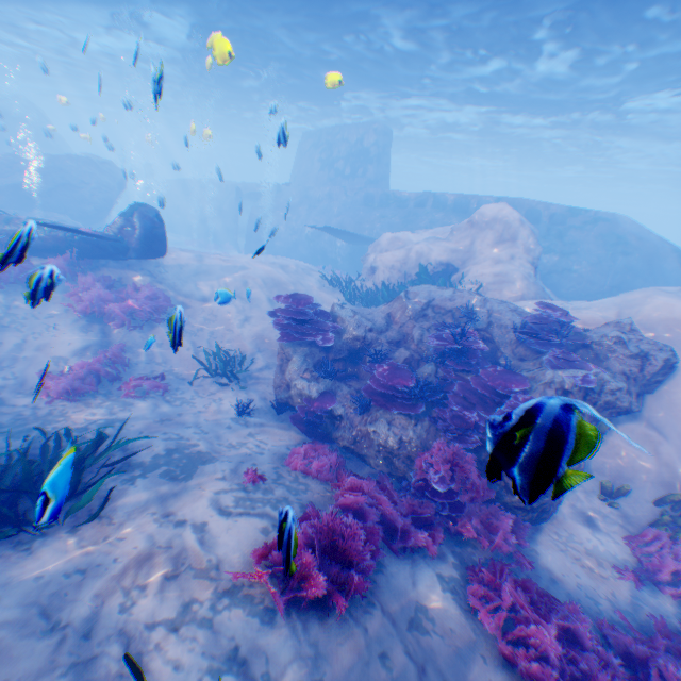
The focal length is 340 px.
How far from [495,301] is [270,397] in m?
6.98

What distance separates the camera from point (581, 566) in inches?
230

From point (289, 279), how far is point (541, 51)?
50.9ft

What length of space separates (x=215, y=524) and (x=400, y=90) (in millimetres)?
27314

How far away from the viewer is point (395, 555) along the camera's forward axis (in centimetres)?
491

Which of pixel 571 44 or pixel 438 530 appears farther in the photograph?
pixel 571 44

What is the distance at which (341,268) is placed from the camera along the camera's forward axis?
25078 mm

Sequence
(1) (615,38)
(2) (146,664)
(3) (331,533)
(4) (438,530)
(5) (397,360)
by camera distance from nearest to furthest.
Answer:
1. (2) (146,664)
2. (3) (331,533)
3. (4) (438,530)
4. (5) (397,360)
5. (1) (615,38)

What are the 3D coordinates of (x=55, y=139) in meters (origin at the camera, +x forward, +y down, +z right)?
(34.22, -20.16, -28.60)

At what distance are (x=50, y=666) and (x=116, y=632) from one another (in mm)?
487

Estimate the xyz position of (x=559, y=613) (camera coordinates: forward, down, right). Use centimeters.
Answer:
(414, 332, 266)

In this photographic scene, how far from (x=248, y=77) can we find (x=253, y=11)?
1016cm

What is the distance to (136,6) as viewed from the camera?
1652 centimetres

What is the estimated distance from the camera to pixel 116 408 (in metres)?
7.84

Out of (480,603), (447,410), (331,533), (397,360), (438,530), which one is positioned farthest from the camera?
(397,360)

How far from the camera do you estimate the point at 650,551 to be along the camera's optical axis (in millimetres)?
6090

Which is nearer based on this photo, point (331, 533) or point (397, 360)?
point (331, 533)

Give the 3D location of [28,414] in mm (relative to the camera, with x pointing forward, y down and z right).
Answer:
(7129, 1548, -6539)

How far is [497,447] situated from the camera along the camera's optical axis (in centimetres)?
162

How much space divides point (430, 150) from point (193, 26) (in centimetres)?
3170

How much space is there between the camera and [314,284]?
48.5 ft

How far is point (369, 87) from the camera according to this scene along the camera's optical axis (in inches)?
913

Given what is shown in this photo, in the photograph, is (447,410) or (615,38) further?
(615,38)
